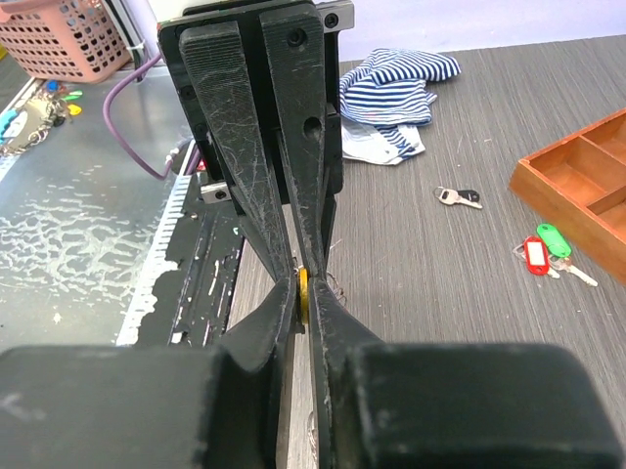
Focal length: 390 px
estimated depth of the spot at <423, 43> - 73.2 cm
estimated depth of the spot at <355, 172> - 55.2 cm
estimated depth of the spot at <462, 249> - 45.3 cm
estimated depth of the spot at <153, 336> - 44.4 cm
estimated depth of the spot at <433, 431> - 3.0 cm
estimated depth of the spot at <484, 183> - 50.6 cm
